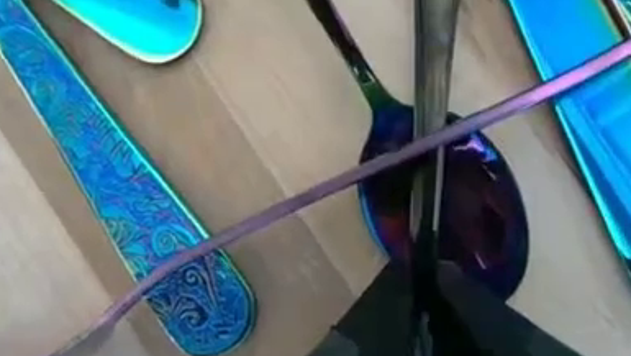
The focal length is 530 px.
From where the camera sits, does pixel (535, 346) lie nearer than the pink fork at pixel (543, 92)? Yes
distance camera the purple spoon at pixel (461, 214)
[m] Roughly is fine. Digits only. 0.10
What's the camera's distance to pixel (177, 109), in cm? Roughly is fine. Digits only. 11
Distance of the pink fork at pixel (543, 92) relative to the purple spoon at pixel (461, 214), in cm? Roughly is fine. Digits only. 3
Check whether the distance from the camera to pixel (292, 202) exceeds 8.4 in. No
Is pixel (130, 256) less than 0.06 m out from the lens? No
